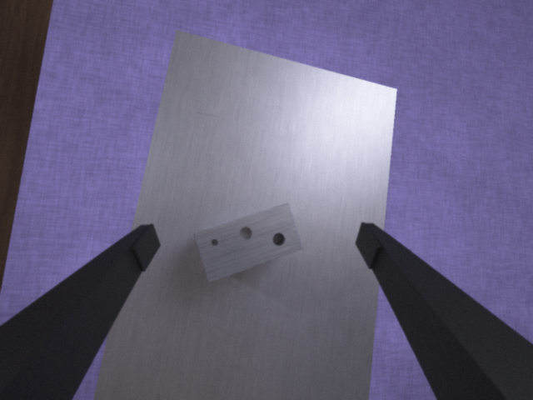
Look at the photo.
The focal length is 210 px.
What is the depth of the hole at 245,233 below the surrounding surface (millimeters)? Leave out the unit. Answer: 5
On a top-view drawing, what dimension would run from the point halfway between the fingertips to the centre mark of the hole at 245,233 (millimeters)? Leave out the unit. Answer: 5
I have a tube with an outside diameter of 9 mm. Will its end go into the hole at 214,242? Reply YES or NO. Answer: NO
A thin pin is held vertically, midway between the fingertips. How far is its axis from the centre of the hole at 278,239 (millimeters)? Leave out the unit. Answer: 19
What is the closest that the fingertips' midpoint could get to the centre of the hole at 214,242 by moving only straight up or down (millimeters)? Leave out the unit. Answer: 25
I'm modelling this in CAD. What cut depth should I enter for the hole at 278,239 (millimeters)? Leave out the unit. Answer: 13
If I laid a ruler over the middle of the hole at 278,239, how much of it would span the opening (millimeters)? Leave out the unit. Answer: 8
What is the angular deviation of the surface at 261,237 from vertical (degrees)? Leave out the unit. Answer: 90
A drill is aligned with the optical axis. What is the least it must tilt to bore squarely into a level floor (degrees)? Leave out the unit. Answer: 10
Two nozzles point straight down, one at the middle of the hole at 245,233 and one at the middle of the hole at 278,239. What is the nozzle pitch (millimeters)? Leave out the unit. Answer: 22
